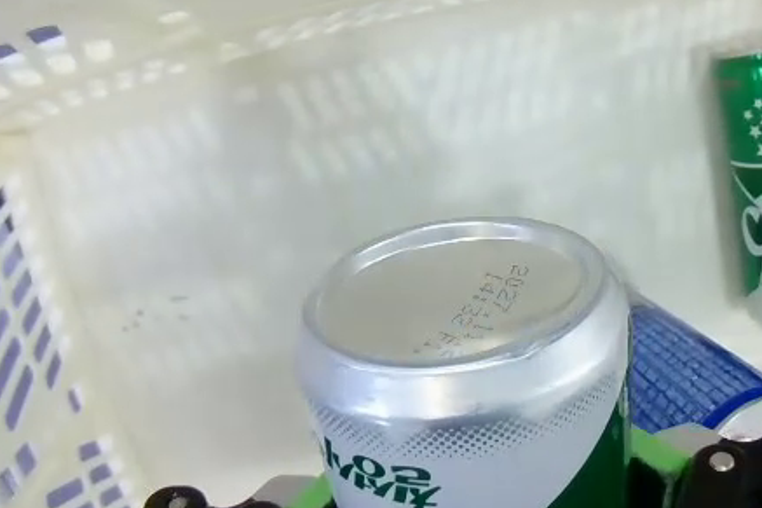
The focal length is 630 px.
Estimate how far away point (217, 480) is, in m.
0.28
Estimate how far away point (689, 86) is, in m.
0.28
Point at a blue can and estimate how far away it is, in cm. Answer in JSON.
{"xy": [691, 372], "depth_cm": 19.1}
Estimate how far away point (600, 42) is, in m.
0.27
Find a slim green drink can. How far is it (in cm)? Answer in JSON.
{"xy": [462, 416], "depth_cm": 8.0}
